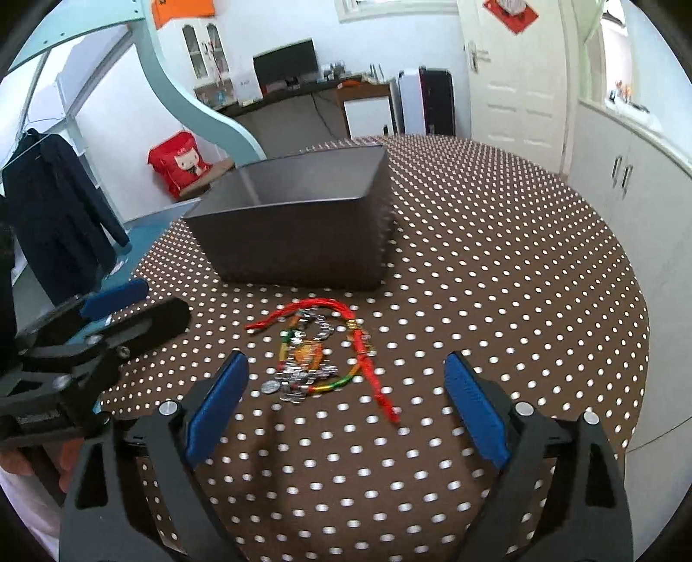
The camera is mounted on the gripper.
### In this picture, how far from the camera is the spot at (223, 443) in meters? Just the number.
0.12

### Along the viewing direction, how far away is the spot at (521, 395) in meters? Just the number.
0.11

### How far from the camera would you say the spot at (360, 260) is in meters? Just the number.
0.16

